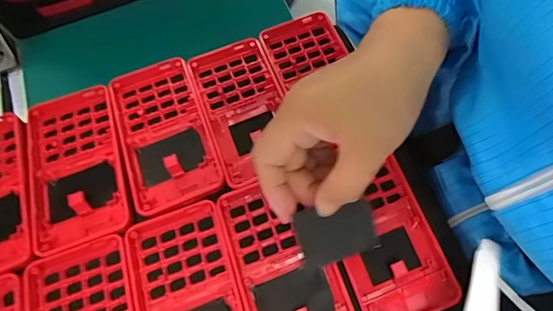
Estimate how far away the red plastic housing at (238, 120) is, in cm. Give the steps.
Endpoints: (208, 52), (251, 184)
Physical span ≈ 10.8 cm
Apparent span = √((251 − 208)² + (184 − 52)²) = 139 px
Focal length ≈ 430 px
Distance = focal length × physical span / apparent span = 430 × 10.8 / 139 = 33.4 cm
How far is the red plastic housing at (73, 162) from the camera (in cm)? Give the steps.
Endpoints: (59, 97), (85, 241)
Physical span ≈ 10.7 cm
Apparent span = √((85 − 59)² + (241 − 97)²) = 146 px
Distance = focal length × physical span / apparent span = 430 × 10.7 / 146 = 31.5 cm
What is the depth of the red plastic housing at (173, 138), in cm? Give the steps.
Endpoints: (141, 69), (184, 205)
Physical span ≈ 10.8 cm
Apparent span = √((184 − 141)² + (205 − 69)²) = 143 px
Distance = focal length × physical span / apparent span = 430 × 10.8 / 143 = 32.5 cm
